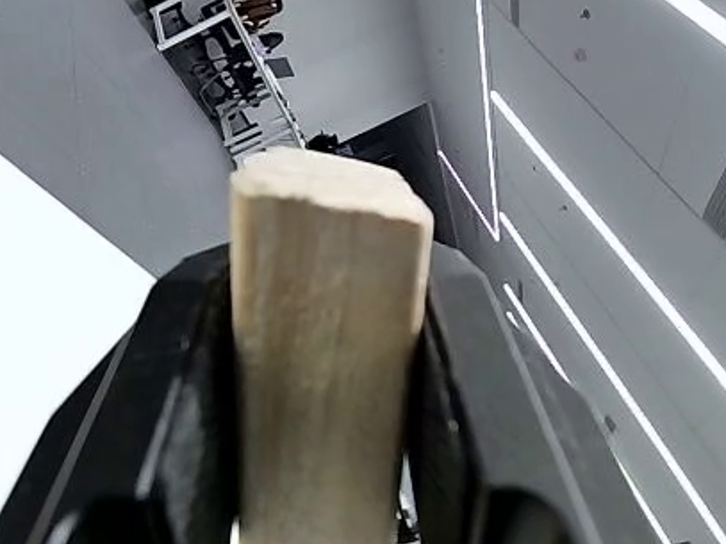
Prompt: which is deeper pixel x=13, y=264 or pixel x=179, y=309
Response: Pixel x=13, y=264

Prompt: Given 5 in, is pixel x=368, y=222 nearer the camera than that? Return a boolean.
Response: True

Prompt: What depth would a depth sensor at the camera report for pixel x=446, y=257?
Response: About 3.2 in

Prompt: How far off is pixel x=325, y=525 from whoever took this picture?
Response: About 3.0 in

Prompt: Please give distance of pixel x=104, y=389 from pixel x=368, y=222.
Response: About 1.4 in

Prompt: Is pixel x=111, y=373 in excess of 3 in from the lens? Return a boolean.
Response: False

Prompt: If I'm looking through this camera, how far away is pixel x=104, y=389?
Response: About 2.4 in

